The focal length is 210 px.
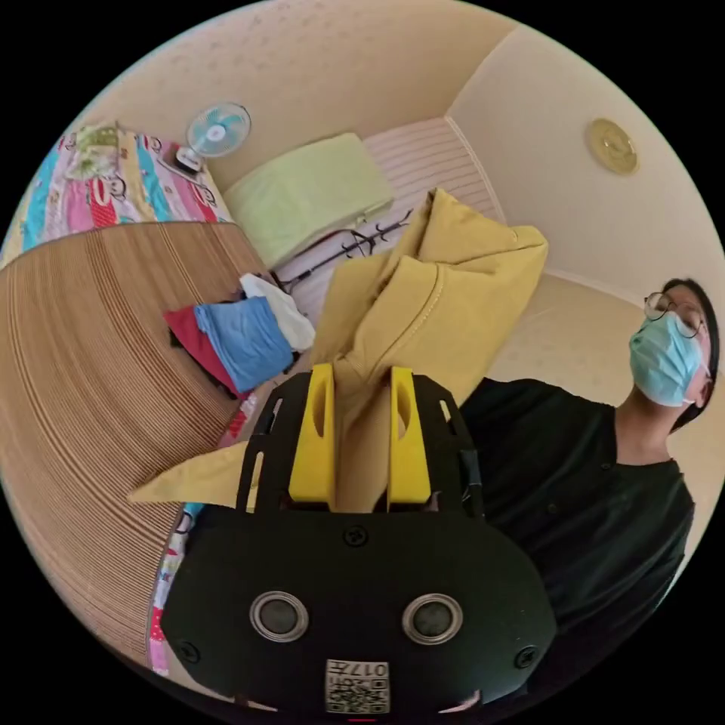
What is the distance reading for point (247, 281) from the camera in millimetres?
733

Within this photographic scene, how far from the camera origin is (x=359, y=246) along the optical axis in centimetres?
213.8

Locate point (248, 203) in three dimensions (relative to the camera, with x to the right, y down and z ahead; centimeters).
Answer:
(-112.5, -155.4, 144.1)

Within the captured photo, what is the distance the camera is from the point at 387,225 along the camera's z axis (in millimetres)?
2087

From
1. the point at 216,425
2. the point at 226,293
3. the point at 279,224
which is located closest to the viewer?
the point at 216,425

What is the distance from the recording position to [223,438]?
1.651ft

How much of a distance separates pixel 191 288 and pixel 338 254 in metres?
1.885

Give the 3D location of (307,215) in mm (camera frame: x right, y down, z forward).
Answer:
(-567, -1454, 1664)

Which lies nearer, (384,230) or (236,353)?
(236,353)

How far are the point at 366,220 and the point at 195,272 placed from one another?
1988 mm

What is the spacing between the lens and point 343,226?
194.7 centimetres

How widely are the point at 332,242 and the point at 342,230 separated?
0.165 metres

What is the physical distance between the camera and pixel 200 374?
51.4cm

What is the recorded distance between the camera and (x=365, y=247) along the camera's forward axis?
7.080 feet

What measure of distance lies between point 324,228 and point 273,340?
5.493 feet

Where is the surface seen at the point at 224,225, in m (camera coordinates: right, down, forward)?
(-0.801, -0.803, 0.864)

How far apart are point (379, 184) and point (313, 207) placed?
0.711 metres

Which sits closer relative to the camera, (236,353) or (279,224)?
(236,353)

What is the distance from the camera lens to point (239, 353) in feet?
1.892

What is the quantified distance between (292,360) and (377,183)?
2077 mm

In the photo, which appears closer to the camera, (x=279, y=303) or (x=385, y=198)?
(x=279, y=303)

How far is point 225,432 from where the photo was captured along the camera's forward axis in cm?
52.0

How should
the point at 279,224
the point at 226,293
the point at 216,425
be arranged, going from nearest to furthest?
the point at 216,425, the point at 226,293, the point at 279,224
